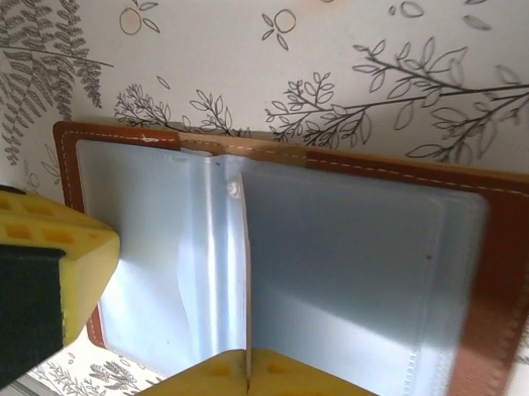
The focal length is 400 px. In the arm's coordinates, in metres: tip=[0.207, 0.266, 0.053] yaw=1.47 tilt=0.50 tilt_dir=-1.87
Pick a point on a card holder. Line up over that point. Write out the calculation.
Card holder: at (388, 273)
Where the gripper would land: (300, 297)
Gap right in the picture ≈ 0.025 m
Gap up in the picture ≈ 0.014 m
Picture right, in the arm's axes = (cos(yaw), sin(yaw)) = (cos(1.47), sin(1.47)) = (0.101, 0.995)
Picture up, in the arm's axes = (-sin(yaw), cos(yaw)) = (-0.995, 0.101)
Move = gap right * picture right + gap up * picture up = 0.025 * (0.101, 0.995) + 0.014 * (-0.995, 0.101) = (-0.011, 0.026) m
Goal = tip + move = (0.207, 0.266) + (-0.011, 0.026) = (0.196, 0.292) m
Length of the move = sqrt((-0.011)^2 + 0.026^2) = 0.028 m
Lined up before moving (within 0.02 m)? 0.028 >= 0.02, so no
